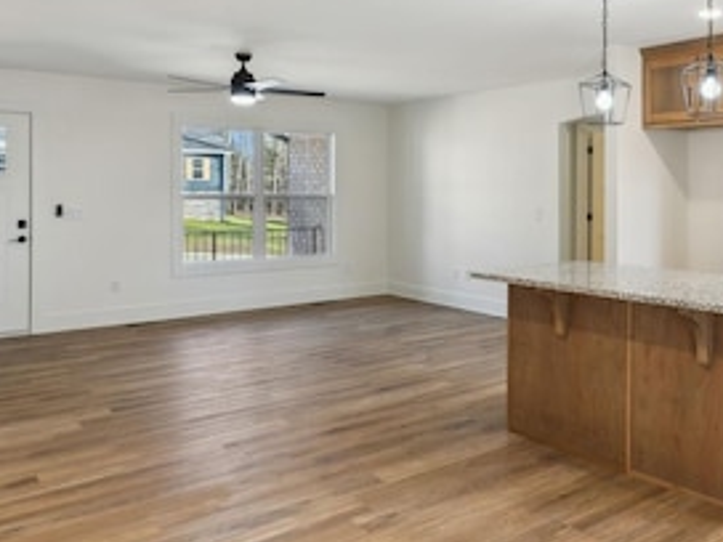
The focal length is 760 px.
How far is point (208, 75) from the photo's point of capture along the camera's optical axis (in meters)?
7.22

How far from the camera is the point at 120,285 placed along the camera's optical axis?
26.4 feet

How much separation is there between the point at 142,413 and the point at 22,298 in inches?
124

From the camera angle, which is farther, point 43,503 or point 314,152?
point 314,152

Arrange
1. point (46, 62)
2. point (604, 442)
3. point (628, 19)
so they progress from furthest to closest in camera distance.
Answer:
1. point (46, 62)
2. point (628, 19)
3. point (604, 442)

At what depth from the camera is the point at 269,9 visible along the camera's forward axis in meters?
4.53

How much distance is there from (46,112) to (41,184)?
0.65 metres

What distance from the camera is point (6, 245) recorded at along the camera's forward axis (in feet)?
24.5

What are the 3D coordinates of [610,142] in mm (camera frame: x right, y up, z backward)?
(1792, 924, -5190)

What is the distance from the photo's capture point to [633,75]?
17.2ft

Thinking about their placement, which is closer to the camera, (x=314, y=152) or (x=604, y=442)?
(x=604, y=442)

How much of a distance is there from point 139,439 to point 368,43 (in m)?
2.93

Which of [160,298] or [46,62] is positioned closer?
[46,62]

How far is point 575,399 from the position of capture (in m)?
3.78

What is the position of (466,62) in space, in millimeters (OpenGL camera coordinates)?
(880, 1723, -6094)

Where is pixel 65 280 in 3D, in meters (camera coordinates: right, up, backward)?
(-2.63, -0.03, -7.77)

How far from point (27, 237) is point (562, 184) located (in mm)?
4867

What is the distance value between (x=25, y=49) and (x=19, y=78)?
1.25m

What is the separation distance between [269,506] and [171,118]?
5.43m

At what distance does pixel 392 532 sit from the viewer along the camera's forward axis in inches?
124

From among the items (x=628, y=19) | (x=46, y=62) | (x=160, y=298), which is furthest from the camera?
(x=160, y=298)

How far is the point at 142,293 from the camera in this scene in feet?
26.8

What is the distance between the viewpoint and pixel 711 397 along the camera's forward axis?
3.14 metres
